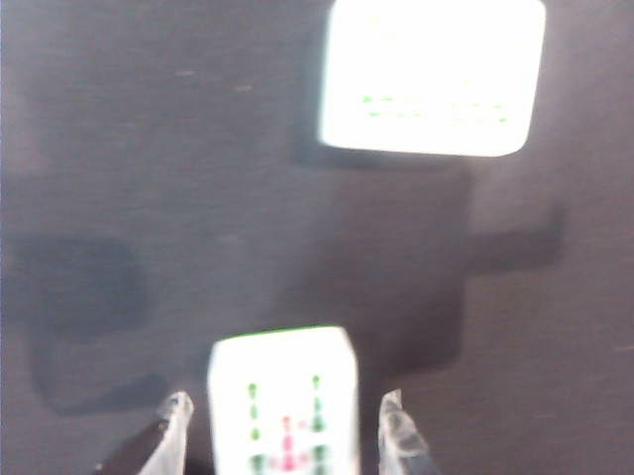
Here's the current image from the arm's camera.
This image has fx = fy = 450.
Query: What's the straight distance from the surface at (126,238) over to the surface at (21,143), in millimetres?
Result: 33 mm
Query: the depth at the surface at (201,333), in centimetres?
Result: 12.6 cm
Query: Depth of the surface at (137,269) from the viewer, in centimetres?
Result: 11.9 cm
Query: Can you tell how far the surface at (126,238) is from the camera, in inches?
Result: 4.6 in
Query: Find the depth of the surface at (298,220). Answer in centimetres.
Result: 12.3 cm
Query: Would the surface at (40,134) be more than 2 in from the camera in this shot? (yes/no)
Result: Yes
